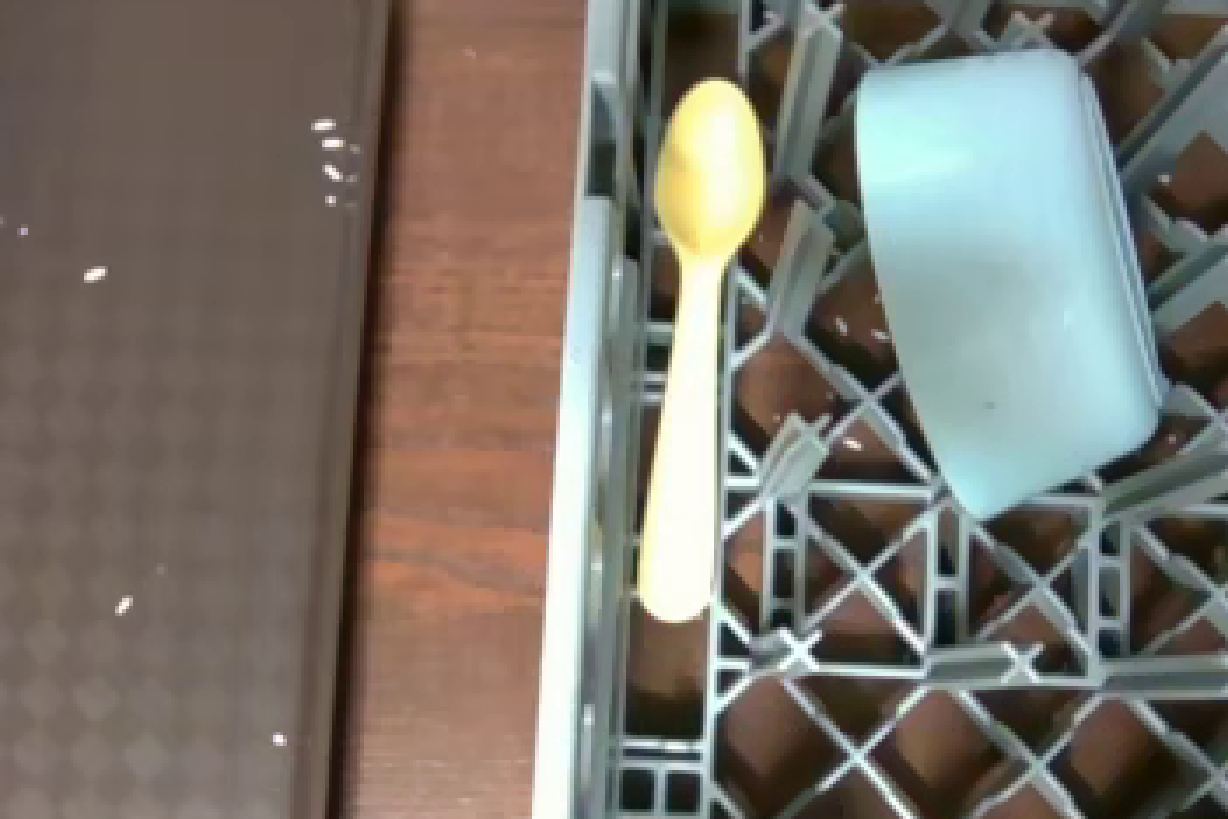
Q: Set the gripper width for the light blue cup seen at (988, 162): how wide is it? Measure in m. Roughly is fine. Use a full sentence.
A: The span of the light blue cup seen at (988, 162) from edge to edge is 0.06 m.
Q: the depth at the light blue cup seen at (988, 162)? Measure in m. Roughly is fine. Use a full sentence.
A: The z-distance from the camera to the light blue cup seen at (988, 162) is 0.25 m.
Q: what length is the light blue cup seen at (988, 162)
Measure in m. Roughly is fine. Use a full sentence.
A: Measured end to end, the light blue cup seen at (988, 162) is approximately 0.10 m.
